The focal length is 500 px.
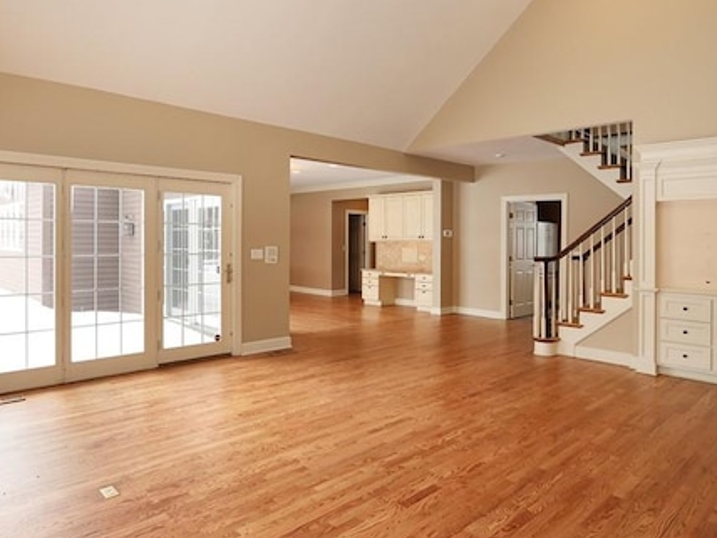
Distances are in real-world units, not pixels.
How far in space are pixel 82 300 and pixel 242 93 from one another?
264 centimetres

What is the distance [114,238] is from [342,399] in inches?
106

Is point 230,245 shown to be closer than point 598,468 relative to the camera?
No

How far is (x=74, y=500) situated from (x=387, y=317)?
22.5ft

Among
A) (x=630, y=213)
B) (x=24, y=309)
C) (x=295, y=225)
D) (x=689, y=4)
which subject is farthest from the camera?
(x=295, y=225)

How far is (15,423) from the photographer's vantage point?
3.46m

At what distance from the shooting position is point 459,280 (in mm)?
9628

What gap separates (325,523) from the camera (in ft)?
7.70

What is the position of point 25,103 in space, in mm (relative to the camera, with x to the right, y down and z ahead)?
(-2855, -1421, 4079)

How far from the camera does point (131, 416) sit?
3.69 meters

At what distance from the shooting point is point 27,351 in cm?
422

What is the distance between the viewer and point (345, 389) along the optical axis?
4550 millimetres

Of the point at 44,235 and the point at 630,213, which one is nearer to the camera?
the point at 44,235

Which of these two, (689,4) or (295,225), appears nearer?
(689,4)

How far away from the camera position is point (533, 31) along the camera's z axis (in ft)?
19.1

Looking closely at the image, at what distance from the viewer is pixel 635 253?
5391mm

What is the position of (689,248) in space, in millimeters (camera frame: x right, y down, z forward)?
(3230, -201, 5206)

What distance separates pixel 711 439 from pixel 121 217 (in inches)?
202

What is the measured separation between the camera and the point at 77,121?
14.4 feet

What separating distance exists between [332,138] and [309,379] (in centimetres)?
328

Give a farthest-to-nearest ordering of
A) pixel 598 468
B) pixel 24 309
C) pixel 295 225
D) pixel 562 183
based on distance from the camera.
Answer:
pixel 295 225 > pixel 562 183 > pixel 24 309 > pixel 598 468

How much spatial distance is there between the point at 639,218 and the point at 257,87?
13.7 ft

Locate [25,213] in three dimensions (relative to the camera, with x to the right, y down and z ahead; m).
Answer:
(-2.89, -0.48, 4.15)
